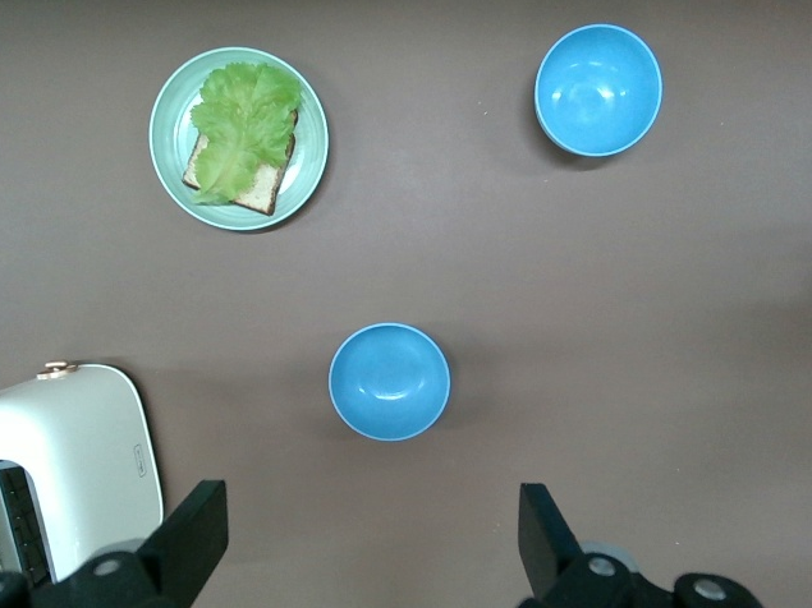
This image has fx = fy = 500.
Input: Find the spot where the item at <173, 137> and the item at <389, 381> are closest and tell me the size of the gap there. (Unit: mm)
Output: 153
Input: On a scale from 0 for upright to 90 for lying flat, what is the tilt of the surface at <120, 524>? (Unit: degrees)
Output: 1
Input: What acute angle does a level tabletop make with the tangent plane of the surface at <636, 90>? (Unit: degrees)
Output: 49
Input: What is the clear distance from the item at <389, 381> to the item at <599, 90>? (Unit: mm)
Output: 259
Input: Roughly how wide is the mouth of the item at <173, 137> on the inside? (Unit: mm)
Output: 187
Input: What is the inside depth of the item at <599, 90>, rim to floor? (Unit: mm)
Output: 38
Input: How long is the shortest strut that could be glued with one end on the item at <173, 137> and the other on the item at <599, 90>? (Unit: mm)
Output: 227
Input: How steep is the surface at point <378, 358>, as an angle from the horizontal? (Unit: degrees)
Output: 15
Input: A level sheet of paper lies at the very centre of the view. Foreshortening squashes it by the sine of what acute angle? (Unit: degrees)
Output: 83
